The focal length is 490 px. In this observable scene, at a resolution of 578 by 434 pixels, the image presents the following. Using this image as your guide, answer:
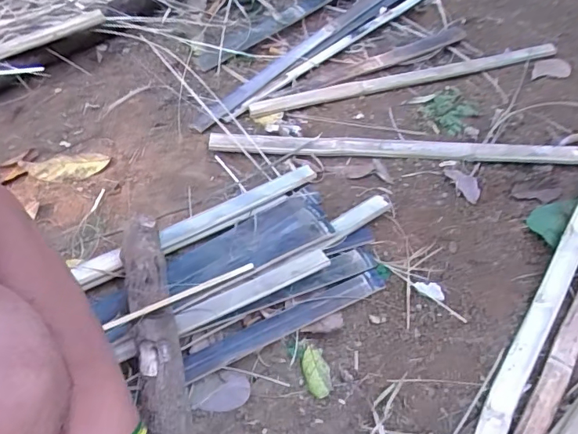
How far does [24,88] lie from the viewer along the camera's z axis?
82.1cm

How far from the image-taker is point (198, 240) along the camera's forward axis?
68.3 centimetres

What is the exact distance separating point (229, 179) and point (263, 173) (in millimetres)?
54

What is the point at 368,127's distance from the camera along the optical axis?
2.757ft

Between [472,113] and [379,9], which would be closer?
[472,113]

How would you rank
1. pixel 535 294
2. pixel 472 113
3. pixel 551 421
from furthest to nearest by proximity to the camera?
1. pixel 472 113
2. pixel 535 294
3. pixel 551 421

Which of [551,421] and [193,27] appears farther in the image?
[193,27]

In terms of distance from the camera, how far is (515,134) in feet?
2.809

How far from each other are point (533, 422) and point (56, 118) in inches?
31.86

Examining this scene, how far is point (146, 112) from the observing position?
2.724ft

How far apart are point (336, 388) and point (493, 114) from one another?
0.568 m

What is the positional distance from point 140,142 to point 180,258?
23.9 centimetres

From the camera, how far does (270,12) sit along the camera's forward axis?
99.5 centimetres

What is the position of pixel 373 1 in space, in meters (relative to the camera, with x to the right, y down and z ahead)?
(0.179, -0.454, 1.036)

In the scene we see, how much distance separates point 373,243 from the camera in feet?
2.324

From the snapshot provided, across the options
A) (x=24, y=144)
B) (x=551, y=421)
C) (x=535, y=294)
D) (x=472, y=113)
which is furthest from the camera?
(x=472, y=113)

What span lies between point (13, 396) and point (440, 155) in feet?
2.366

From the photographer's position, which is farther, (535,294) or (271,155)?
(271,155)

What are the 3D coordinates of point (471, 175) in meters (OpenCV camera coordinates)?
(0.292, -0.067, 0.786)

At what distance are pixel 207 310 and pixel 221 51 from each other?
1.724ft

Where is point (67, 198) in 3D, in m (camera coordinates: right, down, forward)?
(-0.325, -0.027, 0.724)

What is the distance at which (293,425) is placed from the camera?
56.0cm

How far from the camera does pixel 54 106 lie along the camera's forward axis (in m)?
0.817
